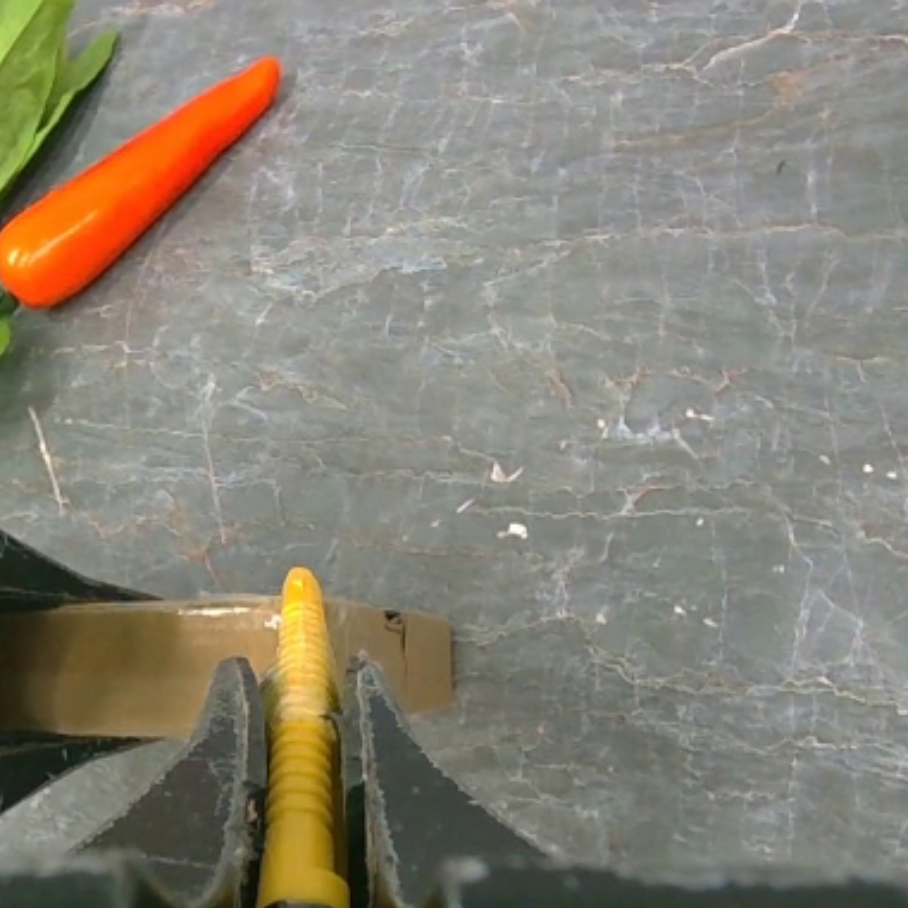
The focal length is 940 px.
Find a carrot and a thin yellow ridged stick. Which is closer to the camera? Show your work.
Carrot: at (70, 237), depth ≈ 44.6 cm
Thin yellow ridged stick: at (303, 821), depth ≈ 10.3 cm
Depths: 10.3 < 44.6
Closer to the camera: thin yellow ridged stick
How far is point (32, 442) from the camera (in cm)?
45.4
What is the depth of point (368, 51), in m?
0.463
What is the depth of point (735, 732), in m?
0.295
